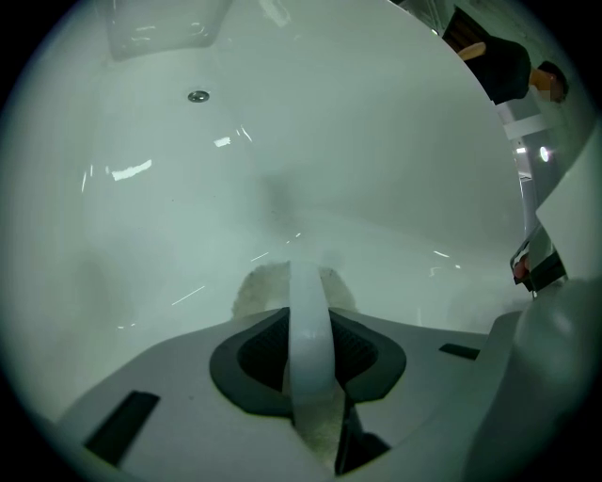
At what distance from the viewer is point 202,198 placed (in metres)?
0.253

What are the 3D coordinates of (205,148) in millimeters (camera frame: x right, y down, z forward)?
(-222, -215, 260)

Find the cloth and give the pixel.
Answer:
(261, 287)

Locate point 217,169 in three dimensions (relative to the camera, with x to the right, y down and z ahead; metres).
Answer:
(-0.186, -0.158, 0.272)

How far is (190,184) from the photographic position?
0.241m

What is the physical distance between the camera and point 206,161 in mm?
260

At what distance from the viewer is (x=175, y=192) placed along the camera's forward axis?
0.733ft

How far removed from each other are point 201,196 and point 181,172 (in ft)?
0.242

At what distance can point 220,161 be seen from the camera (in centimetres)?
27.7

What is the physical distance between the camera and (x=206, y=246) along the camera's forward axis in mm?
249

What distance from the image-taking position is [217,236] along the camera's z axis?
0.859 ft

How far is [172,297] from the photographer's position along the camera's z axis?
0.669ft
